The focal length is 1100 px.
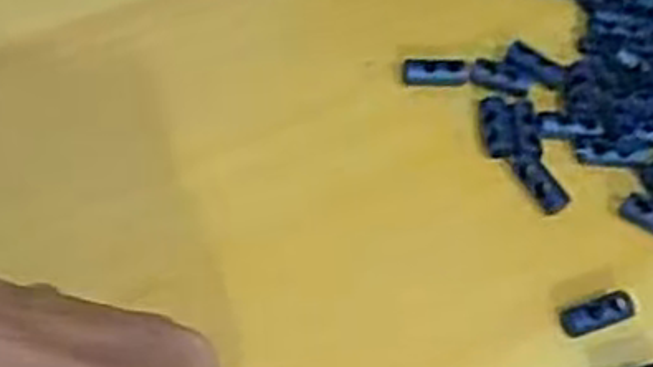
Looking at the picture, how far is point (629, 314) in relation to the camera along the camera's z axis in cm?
30.7

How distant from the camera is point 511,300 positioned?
311mm

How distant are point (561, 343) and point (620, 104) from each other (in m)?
0.08

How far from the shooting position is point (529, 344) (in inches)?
12.01

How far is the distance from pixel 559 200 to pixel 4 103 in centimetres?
16.5

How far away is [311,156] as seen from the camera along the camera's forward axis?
12.75 inches

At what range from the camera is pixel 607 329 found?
1.003 feet

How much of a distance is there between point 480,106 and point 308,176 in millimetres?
58

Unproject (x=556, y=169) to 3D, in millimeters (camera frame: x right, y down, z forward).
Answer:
(66, -4, 333)

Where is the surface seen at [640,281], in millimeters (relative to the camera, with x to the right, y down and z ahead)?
(84, 27, 315)

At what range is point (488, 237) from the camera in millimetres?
320

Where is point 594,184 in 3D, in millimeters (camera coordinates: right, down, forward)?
(76, 0, 330)

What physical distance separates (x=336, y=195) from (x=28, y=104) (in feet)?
0.32

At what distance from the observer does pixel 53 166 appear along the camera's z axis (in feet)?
1.02

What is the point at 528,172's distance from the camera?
1.081 ft

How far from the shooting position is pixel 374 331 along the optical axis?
29.8 centimetres

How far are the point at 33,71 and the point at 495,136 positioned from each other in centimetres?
14.0
